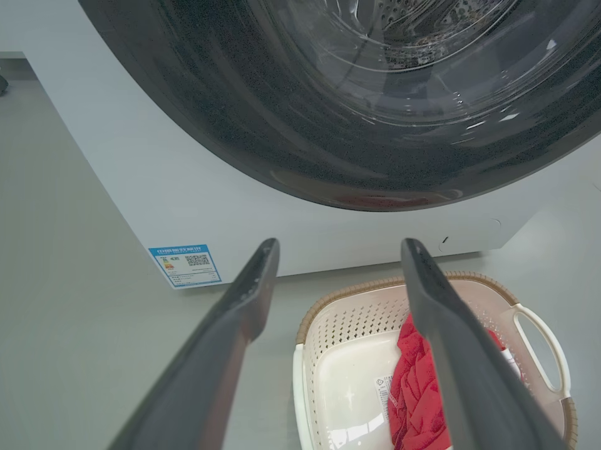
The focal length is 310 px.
I wonder if the point at <215, 260> is further away from the camera than the point at <8, 277>. Answer yes or no.

No.

Which one is less deep in the scene, the point at <34, 373> or the point at <402, 65>?

The point at <402, 65>.

What is the true 3D distance from the point at <402, 65> to the point at <217, 131>?

Roughly 18.1 centimeters.

Is the point at <465, 79> or the point at <33, 125> the nearer one?

The closer one is the point at <465, 79>.

From this vantage point, how far off is the point at <217, 131>?

Around 26.7 centimeters.

how far is it the point at <8, 277> to the point at <215, 260>

About 37.6 centimeters.

